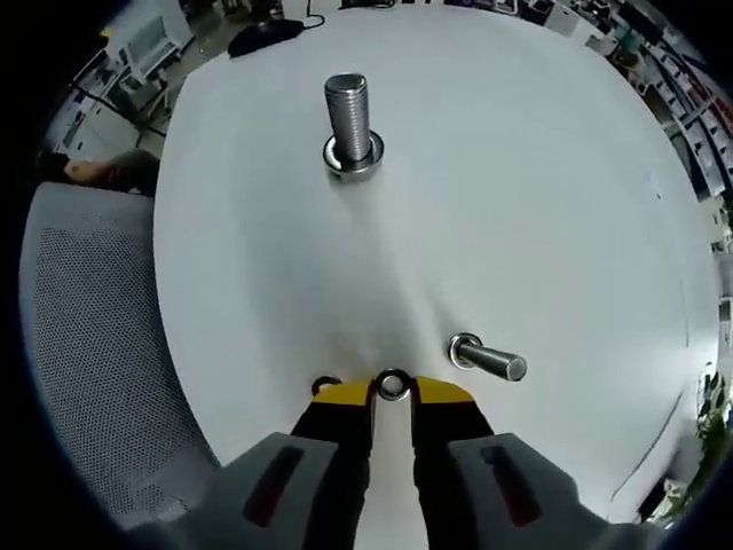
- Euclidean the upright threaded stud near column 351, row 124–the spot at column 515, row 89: 208 mm
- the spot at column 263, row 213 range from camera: 138 mm
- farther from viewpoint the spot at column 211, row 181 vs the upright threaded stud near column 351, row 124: The spot at column 211, row 181
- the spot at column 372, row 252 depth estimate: 135 mm
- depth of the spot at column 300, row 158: 146 mm
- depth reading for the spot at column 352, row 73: 80 mm
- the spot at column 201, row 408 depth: 113 mm
